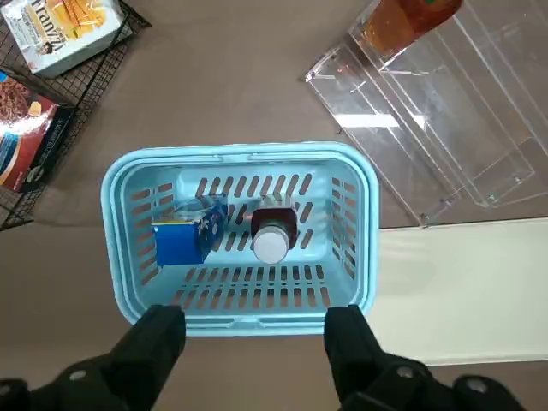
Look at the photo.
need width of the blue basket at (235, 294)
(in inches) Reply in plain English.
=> The real-world width of the blue basket at (235, 294) is close to 12.5 inches.
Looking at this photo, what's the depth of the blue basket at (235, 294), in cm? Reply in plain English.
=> Measured from the camera, the blue basket at (235, 294) is 47.3 centimeters away.
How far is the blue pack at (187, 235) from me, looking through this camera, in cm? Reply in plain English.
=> In camera coordinates, the blue pack at (187, 235) has a depth of 38.7 centimeters.
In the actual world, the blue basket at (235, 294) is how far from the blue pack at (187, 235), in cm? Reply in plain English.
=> The Euclidean distance from the blue basket at (235, 294) to the blue pack at (187, 235) measures 13.4 centimeters.
